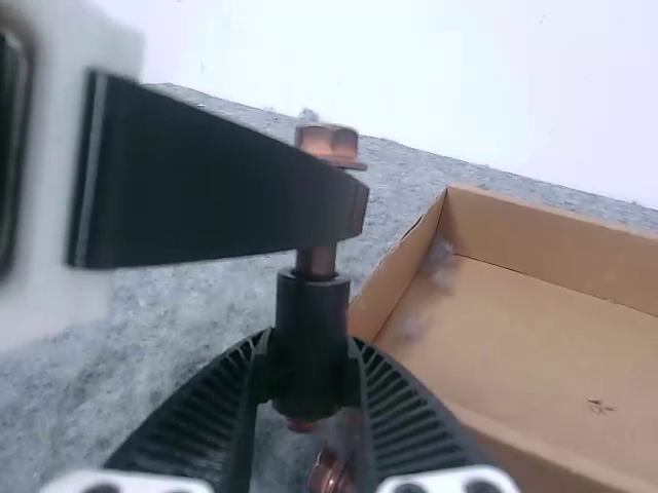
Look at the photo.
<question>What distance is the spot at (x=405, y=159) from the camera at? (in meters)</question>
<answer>0.443 metres</answer>
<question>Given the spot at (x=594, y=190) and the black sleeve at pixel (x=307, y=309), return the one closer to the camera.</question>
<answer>The black sleeve at pixel (x=307, y=309)</answer>
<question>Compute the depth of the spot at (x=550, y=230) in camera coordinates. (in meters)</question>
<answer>0.239 metres</answer>
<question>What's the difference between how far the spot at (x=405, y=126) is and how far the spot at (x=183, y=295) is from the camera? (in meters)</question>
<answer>0.240 metres</answer>
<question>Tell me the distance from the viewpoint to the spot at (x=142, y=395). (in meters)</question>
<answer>0.177 metres</answer>
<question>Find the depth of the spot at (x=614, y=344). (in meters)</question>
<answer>0.218 metres</answer>
